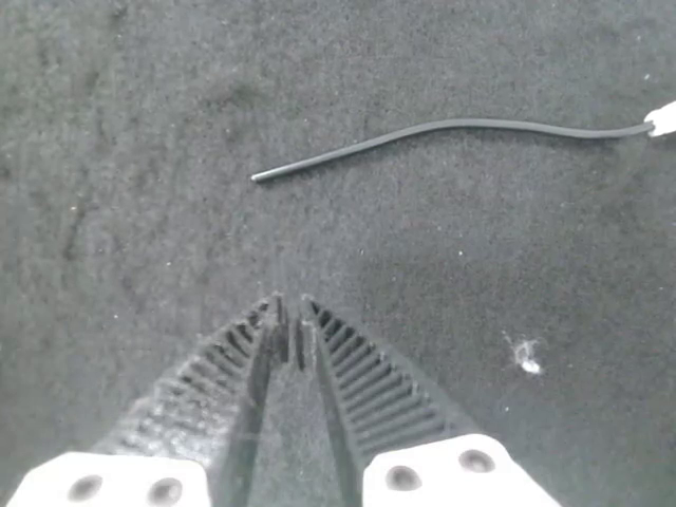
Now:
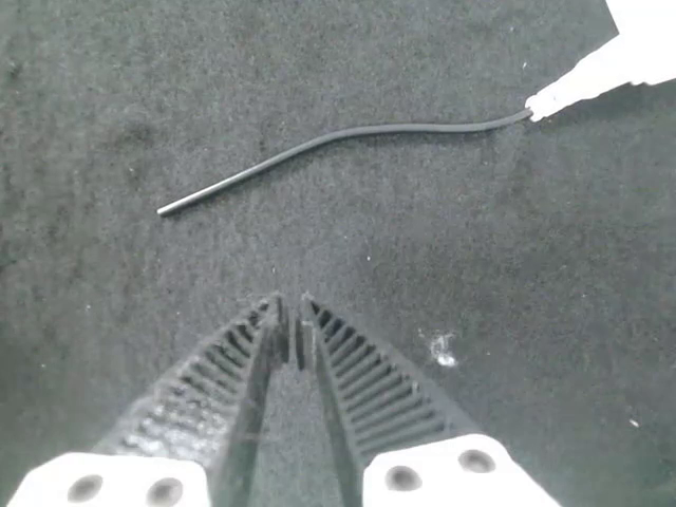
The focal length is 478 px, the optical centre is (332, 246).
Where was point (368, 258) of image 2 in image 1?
[460, 252]
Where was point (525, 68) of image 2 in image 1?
[647, 80]
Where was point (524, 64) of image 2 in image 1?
[646, 76]
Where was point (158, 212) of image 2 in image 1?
[251, 178]
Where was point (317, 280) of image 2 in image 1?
[405, 268]
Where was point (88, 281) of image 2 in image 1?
[170, 238]
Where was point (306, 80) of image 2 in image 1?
[419, 63]
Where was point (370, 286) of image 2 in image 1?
[458, 282]
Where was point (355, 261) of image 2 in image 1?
[447, 254]
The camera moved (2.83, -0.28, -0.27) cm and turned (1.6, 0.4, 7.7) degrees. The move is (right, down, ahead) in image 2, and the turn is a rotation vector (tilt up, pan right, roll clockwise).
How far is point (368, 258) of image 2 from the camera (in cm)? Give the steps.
In image 1: (460, 252)
Lens distortion: small
Corrected for the turn = (460, 252) rotated by (-1.6, -0.4, -7.7) degrees = (457, 248)
Parallax in x = 457 - 368 = 89 px
Pixels from centre = 457 - 332 = 125 px
Depth = (focal length * move right - pixels from centre * move ahead) / parallax = (478 * 2.83 - 125 * (-0.27)) / 89 = (1352.74 - (-33.75)) / 89 = 1386.49 / 89 = 15.6 cm
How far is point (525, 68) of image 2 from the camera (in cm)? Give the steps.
In image 1: (647, 80)
Lens distortion: small
Corrected for the turn = (647, 80) rotated by (-1.6, -0.4, -7.7) degrees = (615, 56)
Parallax in x = 615 - 525 = 90 px
Pixels from centre = 615 - 332 = 283 px
Depth = (focal length * move right - pixels from centre * move ahead) / parallax = (478 * 2.83 - 283 * (-0.27)) / 90 = (1352.74 - (-76.41)) / 90 = 1429.15 / 90 = 15.9 cm
